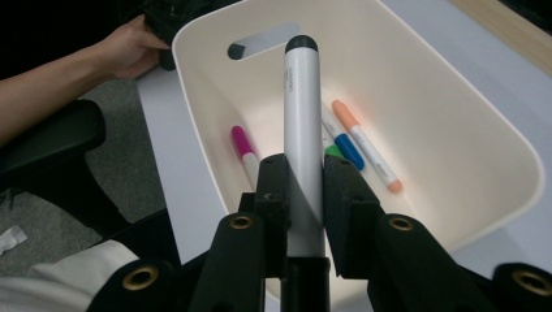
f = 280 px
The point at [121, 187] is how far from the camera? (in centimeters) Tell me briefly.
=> Looking through the camera, the point at [121, 187] is about 114.5 cm away.
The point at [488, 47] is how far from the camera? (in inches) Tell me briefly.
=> From the viewpoint of this photo, the point at [488, 47] is 15.8 in away.
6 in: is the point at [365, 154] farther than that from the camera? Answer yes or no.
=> yes
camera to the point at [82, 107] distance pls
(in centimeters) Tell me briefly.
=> The camera sees the point at [82, 107] at a depth of 38.4 cm.
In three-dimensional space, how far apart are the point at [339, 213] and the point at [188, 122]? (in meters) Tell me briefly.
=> As the crow flies, the point at [339, 213] to the point at [188, 122] is 0.345 m.
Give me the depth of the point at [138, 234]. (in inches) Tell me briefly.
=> Seen from the camera, the point at [138, 234] lies at a depth of 16.8 in.
